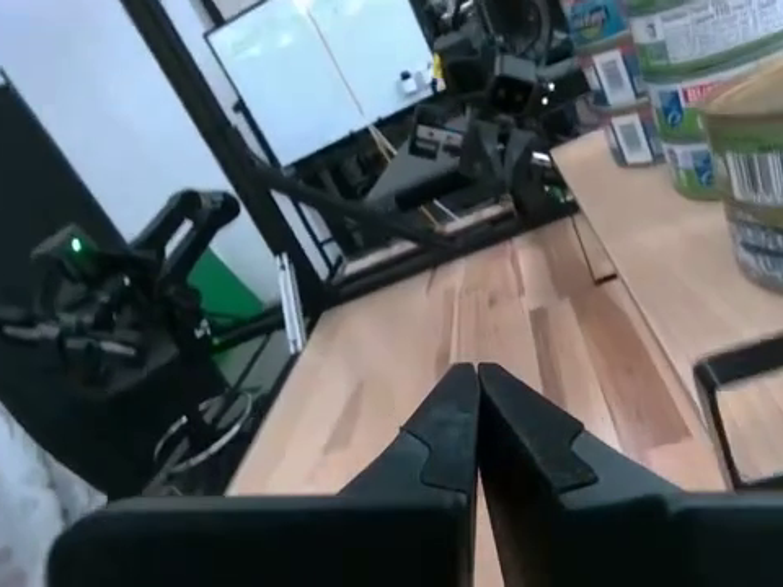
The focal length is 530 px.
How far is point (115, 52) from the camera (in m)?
2.775
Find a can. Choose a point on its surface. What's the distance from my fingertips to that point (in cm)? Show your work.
Where the fingertips would meet: pixel (482, 385), depth ≈ 10.9 cm
Can: pixel (607, 64), depth ≈ 32.4 cm
Forward = object depth - fingertip depth = 32.4 - 10.9 = 21.5 cm
Right of the fingertips ≈ 9.8 cm
Down from the fingertips ≈ -16.1 cm
Distance = sqrt(forward^2 + right^2 + down^2) = sqrt(21.5^2 + 9.8^2 + (-16.1)^2) = 28.6 cm
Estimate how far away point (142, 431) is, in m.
2.330
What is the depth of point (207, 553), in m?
0.036
